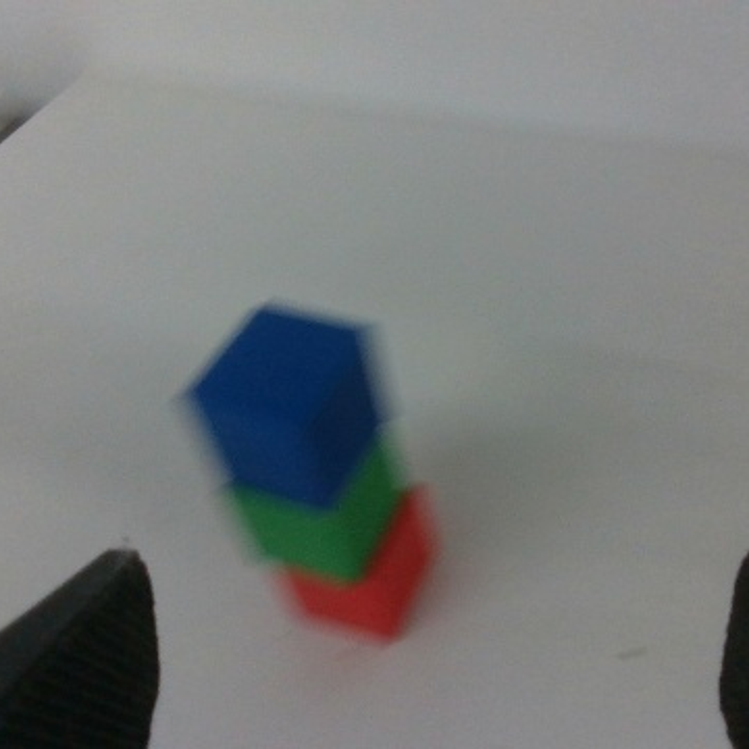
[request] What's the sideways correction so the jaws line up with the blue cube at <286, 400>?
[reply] I'd say 4.3 cm to the left.
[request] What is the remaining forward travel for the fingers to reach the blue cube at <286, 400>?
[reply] Something like 20.2 cm.
